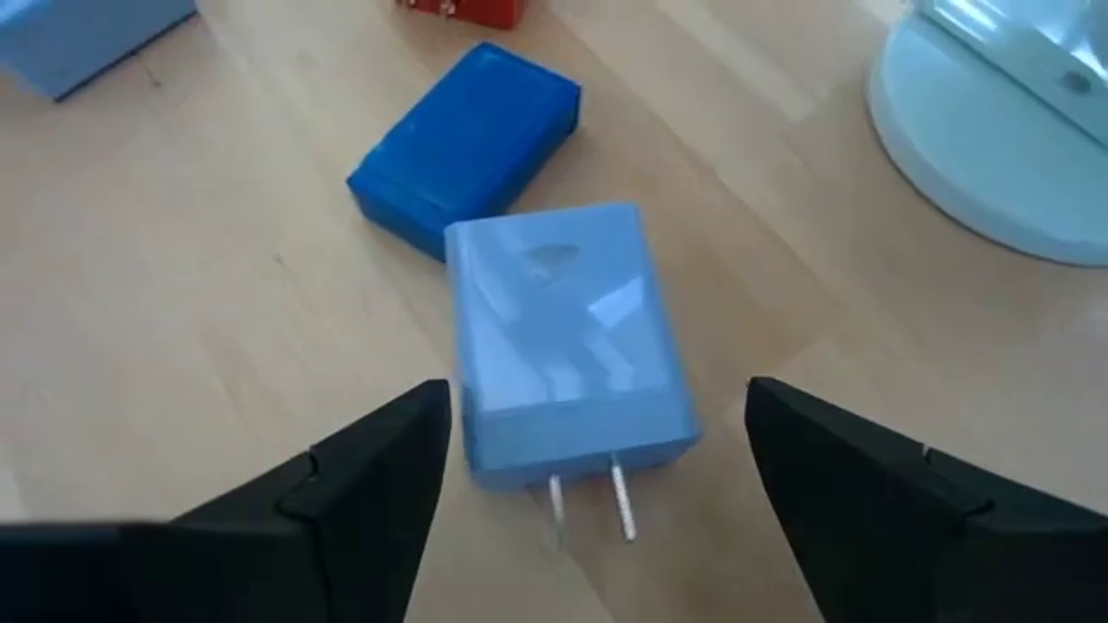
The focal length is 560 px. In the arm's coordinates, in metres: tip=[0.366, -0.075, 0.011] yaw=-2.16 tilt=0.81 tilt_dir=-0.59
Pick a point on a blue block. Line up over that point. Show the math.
Blue block: at (468, 144)
Spot straight below the gripper: (606, 403)
Error right in the picture ≈ -0.033 m
Error up in the picture ≈ 0.072 m
Picture right, in the arm's axes = (cos(yaw), sin(yaw)) = (cos(-2.16), sin(-2.16)) = (-0.556, -0.831)
Picture up, in the arm's axes = (-sin(yaw), cos(yaw)) = (0.831, -0.556)
Move = error right × picture right + error up × picture up = -0.033 × (-0.556, -0.831) + 0.072 × (0.831, -0.556) = (0.078, -0.013) m
Target = tip + move = (0.366, -0.075) + (0.078, -0.013) = (0.444, -0.088) m
Distance to move = √(0.078² + (-0.013)²) = 0.079 m
Lined up already (within 0.02 m)? 0.079 ≥ 0.02, so no
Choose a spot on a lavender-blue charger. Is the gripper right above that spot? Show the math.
Lavender-blue charger: at (572, 338)
Spot straight below the gripper: (606, 403)
Error right in the picture ≈ -0.007 m
Error up in the picture ≈ 0.014 m
Picture right, in the arm's axes = (cos(yaw), sin(yaw)) = (cos(-2.16), sin(-2.16)) = (-0.556, -0.831)
Picture up, in the arm's axes = (-sin(yaw), cos(yaw)) = (0.831, -0.556)
Move = error right × picture right + error up × picture up = -0.007 × (-0.556, -0.831) + 0.014 × (0.831, -0.556) = (0.016, -0.002) m
Target = tip + move = (0.366, -0.075) + (0.016, -0.002) = (0.382, -0.077) m
Distance to move = √(0.016² + (-0.002)²) = 0.016 m
Lined up (within 0.02 m)? 0.016 < 0.02, so yes
